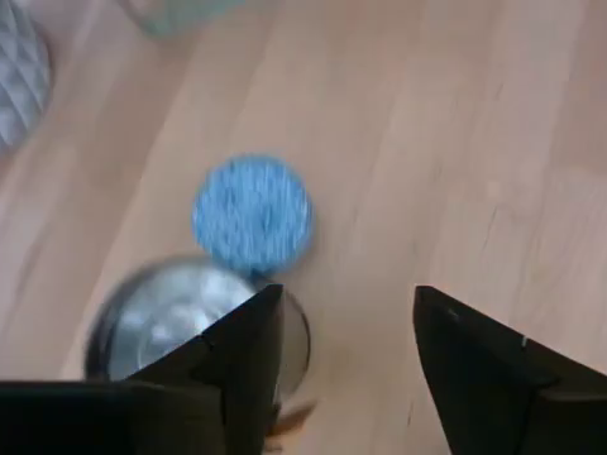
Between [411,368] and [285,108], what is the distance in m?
0.173

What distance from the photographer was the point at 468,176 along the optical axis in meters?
0.237

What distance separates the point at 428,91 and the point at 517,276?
0.121 metres

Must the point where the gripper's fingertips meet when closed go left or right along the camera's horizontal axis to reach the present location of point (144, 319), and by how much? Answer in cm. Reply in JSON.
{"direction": "left", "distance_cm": 7.4}

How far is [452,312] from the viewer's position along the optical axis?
0.087 meters

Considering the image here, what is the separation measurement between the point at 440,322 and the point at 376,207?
15.7 centimetres

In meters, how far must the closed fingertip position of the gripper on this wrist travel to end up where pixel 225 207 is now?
0.121

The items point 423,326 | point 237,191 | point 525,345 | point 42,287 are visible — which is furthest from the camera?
point 42,287

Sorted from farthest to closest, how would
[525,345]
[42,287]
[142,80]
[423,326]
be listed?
[142,80] → [42,287] → [423,326] → [525,345]

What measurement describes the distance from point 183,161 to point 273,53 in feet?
0.301

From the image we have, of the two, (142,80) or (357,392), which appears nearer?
(357,392)

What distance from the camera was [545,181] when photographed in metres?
0.230

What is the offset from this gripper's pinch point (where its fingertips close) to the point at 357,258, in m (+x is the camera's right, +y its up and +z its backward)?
(0.019, 0.002, -0.127)

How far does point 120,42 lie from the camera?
0.287 metres

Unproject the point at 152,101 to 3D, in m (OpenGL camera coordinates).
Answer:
(-0.101, 0.084, -0.274)

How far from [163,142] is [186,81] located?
0.145 feet

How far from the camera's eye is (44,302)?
0.839ft

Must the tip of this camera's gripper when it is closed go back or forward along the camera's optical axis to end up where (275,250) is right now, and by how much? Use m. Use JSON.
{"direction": "forward", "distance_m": 0.096}

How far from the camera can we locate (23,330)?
0.254 meters

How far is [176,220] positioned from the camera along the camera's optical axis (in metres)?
0.255

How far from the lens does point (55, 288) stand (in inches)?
10.11

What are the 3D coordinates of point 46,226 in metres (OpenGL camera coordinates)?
(-0.167, 0.000, -0.266)

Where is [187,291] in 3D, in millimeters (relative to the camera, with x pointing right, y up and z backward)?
(-46, -25, -162)

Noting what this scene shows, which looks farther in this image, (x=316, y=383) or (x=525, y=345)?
(x=316, y=383)

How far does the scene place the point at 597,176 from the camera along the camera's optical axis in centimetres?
22.7

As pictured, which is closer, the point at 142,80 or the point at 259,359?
the point at 259,359

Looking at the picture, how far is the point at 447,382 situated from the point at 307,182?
177 millimetres
